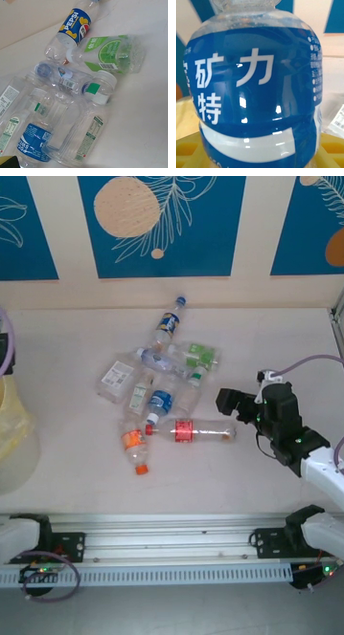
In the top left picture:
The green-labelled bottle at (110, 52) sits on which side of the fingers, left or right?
right
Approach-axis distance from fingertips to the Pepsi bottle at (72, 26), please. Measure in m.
0.363 metres
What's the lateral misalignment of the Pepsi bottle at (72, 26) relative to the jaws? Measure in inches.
left 2.7 inches
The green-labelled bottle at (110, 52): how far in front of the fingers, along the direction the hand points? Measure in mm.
228 millimetres
